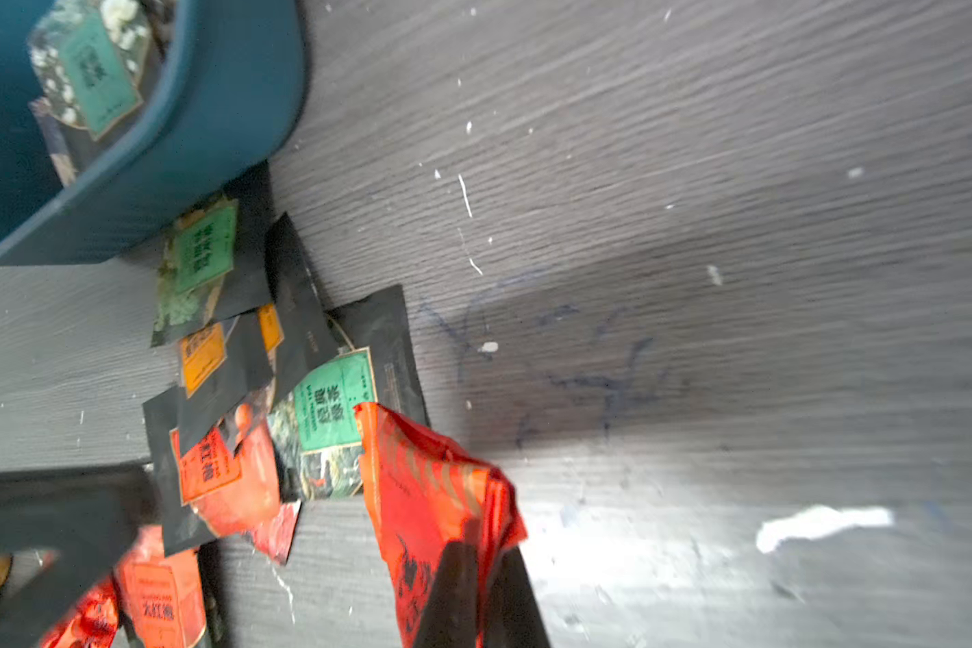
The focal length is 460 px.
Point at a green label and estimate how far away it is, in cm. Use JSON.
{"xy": [105, 90], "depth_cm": 22.7}
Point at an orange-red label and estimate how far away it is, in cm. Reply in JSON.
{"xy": [206, 344], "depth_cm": 22.9}
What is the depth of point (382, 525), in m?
0.129
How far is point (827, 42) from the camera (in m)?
0.128
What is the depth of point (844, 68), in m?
0.126
